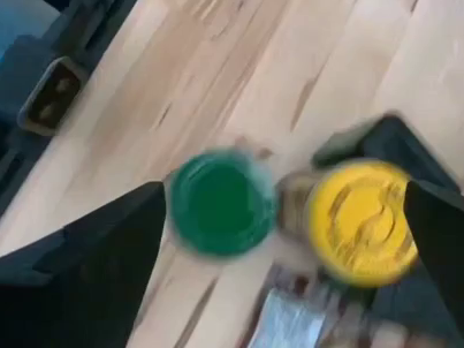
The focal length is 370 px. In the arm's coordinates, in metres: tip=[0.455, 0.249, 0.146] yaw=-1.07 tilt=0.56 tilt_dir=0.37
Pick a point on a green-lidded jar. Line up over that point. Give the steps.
Green-lidded jar: pixel (221, 188)
Where the gripper would land: (271, 204)
Error right in the picture ≈ -0.019 m
Error up in the picture ≈ 0.006 m
Picture right, in the arm's axes = (cos(yaw), sin(yaw)) = (cos(-1.07), sin(-1.07)) = (0.480, -0.877)
Picture up, in the arm's axes = (-sin(yaw), cos(yaw)) = (0.877, 0.480)
Move = error right × picture right + error up × picture up = -0.019 × (0.480, -0.877) + 0.006 × (0.877, 0.480) = (-0.004, 0.020) m
Target = tip + move = (0.455, 0.249) + (-0.004, 0.020) = (0.451, 0.269) m
Length of the move = √((-0.004)² + 0.020²) = 0.02040 m
Lined up before moving (within 0.02 m)? 0.02040 ≥ 0.02, so no
